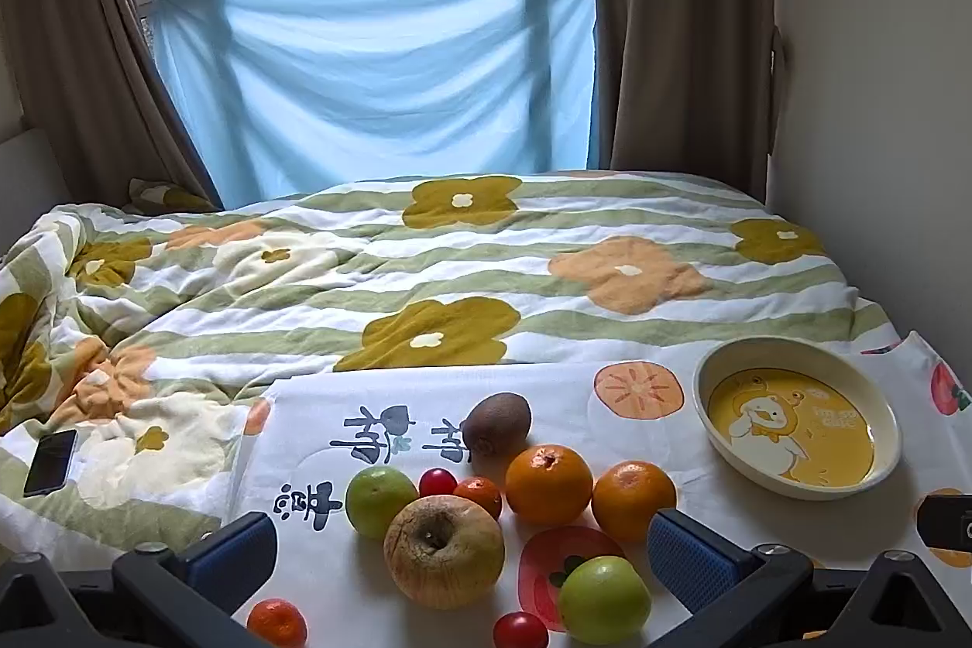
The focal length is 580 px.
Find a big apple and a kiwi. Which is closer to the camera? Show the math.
Big apple: pixel (445, 550), depth ≈ 32.6 cm
Kiwi: pixel (497, 423), depth ≈ 43.9 cm
Depths: 32.6 < 43.9
Answer: big apple
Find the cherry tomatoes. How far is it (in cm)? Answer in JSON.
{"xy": [520, 636], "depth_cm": 31.1}
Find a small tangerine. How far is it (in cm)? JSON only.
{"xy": [276, 623], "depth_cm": 31.4}
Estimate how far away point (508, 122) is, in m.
1.595
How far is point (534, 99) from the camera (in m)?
1.559
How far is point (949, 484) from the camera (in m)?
0.373
